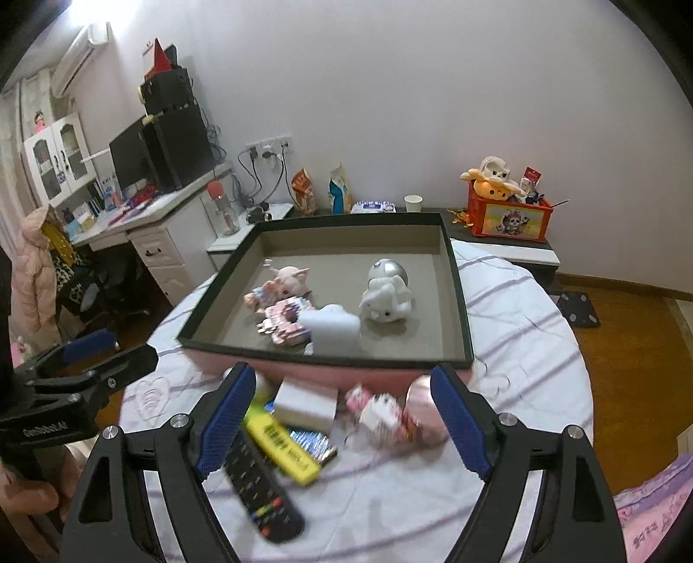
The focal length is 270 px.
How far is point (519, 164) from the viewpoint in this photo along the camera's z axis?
33.84 inches

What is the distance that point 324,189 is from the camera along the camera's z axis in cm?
119.1

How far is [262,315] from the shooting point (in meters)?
0.301

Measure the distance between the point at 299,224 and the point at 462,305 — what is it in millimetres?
265

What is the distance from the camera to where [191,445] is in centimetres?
6.3

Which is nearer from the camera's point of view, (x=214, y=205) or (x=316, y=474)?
(x=316, y=474)

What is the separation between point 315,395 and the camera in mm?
213

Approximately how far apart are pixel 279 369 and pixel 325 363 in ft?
0.153

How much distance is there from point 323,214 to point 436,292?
3.254ft

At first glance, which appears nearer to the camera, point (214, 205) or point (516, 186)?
point (516, 186)

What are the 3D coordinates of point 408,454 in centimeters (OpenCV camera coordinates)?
(5.4, 12.6, 18.3)

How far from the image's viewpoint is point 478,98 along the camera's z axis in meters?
0.727

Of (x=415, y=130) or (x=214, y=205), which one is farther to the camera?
(x=214, y=205)

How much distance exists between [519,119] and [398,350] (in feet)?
3.697

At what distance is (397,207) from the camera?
117.0cm

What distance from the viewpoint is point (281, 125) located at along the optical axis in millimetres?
1004

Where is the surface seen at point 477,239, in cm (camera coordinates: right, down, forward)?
(51.0, -21.7, 89.8)
